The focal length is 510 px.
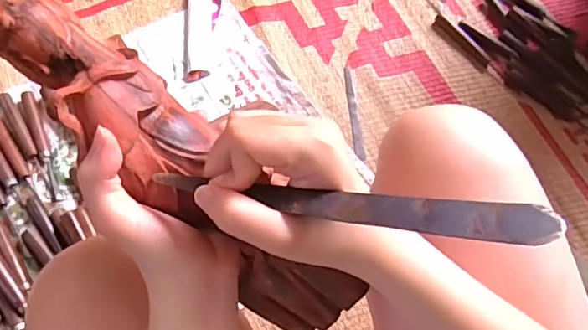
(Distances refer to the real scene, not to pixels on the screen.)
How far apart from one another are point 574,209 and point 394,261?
1.825 feet

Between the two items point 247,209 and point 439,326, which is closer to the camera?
point 247,209

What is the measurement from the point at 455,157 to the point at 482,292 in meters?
0.091

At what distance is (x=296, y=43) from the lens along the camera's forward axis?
829 mm

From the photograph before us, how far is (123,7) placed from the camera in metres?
0.858

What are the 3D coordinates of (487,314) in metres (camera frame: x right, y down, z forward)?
(0.109, 0.084, 0.285)

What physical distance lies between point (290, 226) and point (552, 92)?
2.256ft

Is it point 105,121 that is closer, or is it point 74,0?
point 105,121

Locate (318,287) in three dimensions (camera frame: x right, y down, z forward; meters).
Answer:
(0.015, 0.076, 0.315)

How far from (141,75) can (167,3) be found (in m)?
0.625

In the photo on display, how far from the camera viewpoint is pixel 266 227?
0.803 ft

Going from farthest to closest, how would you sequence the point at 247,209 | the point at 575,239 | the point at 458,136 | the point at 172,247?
the point at 575,239 > the point at 458,136 > the point at 172,247 > the point at 247,209

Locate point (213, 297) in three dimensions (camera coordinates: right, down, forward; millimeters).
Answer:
(-45, 74, 284)

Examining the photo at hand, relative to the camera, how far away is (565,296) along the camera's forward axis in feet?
1.118

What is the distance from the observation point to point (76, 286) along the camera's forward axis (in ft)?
1.078

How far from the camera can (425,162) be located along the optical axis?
1.146ft

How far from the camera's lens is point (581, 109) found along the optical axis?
0.777 metres

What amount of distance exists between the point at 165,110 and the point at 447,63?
2.074 feet

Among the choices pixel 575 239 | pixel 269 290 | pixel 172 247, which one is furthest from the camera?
pixel 575 239

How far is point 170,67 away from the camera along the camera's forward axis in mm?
805

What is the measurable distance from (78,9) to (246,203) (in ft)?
2.487

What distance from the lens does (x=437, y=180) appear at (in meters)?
0.343
